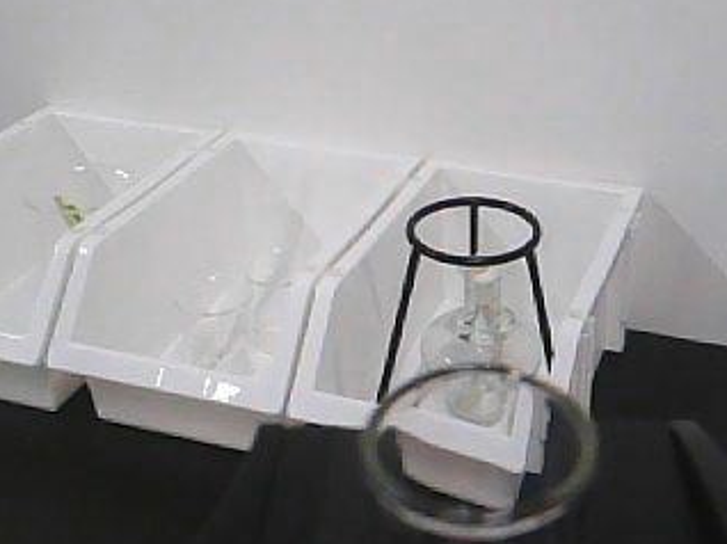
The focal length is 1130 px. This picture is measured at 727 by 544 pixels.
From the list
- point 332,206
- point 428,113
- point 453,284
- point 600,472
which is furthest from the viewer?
point 332,206

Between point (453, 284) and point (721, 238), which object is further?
point (721, 238)

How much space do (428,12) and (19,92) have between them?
1.163ft

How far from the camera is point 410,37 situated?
29.79 inches

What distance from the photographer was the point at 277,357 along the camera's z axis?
64.7 centimetres

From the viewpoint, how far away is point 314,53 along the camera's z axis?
2.597 feet

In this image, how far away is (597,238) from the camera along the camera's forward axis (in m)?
0.736

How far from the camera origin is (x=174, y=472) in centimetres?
68.6

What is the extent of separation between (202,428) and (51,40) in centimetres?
35.0

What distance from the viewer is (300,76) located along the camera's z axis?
2.643 feet

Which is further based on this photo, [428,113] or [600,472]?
[428,113]

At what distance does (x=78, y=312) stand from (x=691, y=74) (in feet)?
1.320

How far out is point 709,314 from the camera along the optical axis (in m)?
0.766

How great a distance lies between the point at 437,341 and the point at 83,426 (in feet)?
0.748

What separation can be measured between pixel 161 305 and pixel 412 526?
2.296 feet

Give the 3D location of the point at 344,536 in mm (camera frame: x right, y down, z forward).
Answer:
(-1, 22, 96)

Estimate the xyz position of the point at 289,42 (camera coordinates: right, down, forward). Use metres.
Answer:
(-0.052, -0.162, 0.796)

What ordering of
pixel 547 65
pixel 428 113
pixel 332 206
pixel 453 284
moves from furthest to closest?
pixel 332 206 > pixel 428 113 > pixel 547 65 > pixel 453 284

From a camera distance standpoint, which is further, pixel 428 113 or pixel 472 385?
pixel 428 113

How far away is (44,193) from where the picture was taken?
891mm

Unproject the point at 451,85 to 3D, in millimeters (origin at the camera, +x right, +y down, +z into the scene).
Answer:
(60, -127, 761)

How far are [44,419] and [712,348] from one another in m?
0.442

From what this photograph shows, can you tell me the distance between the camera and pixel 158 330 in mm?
777
